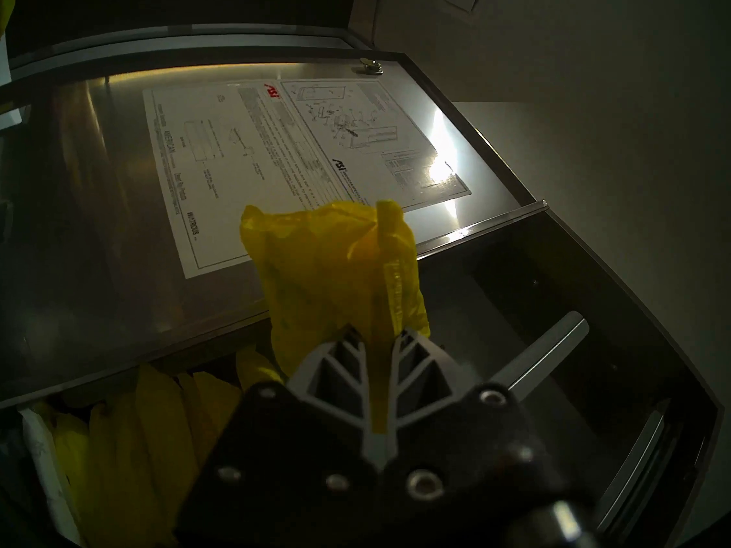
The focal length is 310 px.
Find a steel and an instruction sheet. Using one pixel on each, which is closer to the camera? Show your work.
Steel: pixel (549, 351), depth ~ 24.1 cm
Instruction sheet: pixel (275, 146), depth ~ 27.6 cm
Compare the depths: 24.1 < 27.6
Closer: steel
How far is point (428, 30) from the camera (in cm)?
149.4
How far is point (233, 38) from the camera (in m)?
1.409
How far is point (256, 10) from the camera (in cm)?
133.8
